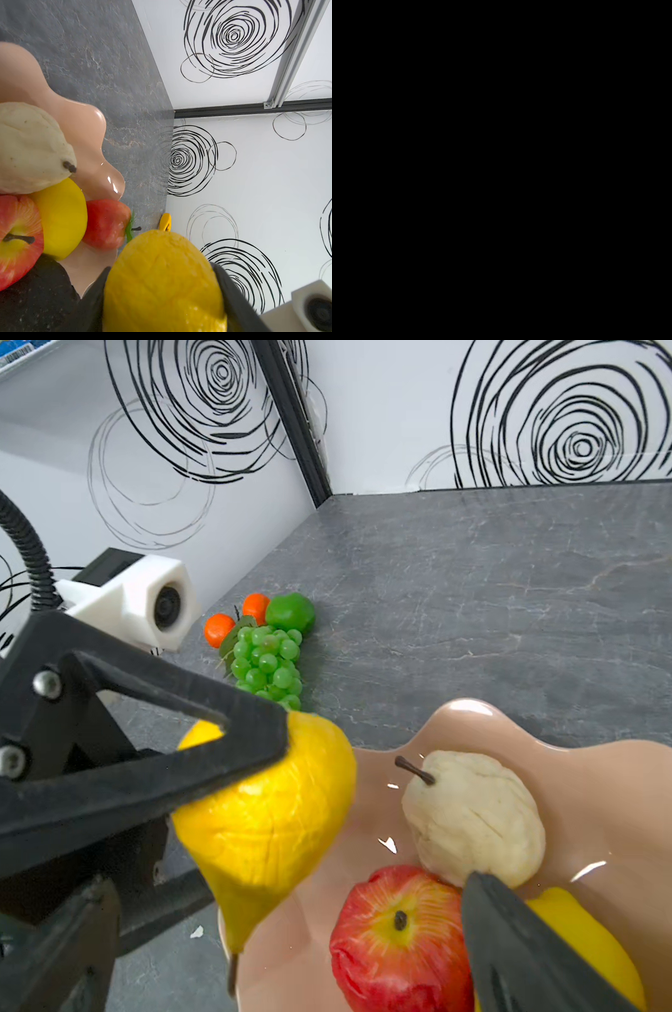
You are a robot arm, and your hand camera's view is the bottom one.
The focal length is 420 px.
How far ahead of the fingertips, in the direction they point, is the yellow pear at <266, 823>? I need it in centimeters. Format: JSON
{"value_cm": 1.5}
